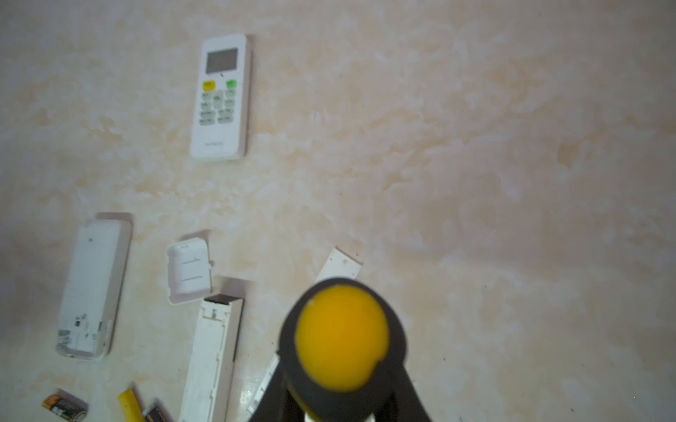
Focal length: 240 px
Assess: is the white remote control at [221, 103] narrow enough for a finger spread of 0.04 m? Answer in JSON.
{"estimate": false}
Keeping the camera still, which direction would the yellow battery have to move to be centred left-to-right in the image? Answer left or right. Answer in JSON.
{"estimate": "right"}
To get to the white remote control, what vertical direction in the photo does the yellow battery need to move in? Answer in JSON.
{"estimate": "up"}
